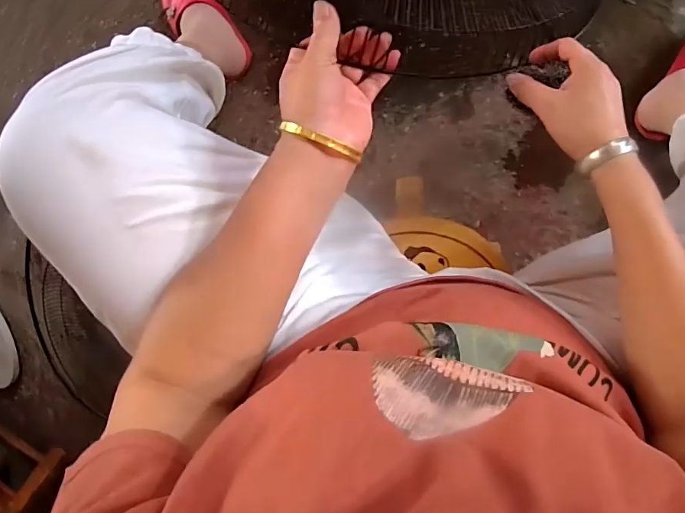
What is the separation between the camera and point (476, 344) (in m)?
0.286

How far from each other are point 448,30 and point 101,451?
0.658m

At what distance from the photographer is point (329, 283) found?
413 millimetres

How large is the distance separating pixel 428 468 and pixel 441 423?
0.035m

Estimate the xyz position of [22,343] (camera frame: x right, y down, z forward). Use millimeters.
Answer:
(-841, 226, 1007)

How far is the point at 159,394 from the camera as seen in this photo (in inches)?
12.14

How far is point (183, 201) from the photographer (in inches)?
13.74

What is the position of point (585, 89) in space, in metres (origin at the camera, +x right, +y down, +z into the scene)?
(0.186, -0.131, 0.312)

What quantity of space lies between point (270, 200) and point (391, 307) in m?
0.118

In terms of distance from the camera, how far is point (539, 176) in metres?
0.696

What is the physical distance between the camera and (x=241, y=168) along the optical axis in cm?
41.3

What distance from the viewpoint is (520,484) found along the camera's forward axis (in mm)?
182

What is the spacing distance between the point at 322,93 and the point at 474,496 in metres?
0.268

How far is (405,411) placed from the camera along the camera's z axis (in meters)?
0.229

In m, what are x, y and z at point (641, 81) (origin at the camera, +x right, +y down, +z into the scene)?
(0.459, -0.276, 0.586)

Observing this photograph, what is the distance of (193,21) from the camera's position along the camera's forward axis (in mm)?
600

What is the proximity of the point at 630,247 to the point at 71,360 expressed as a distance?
111.7 cm

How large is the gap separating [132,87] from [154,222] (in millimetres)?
124
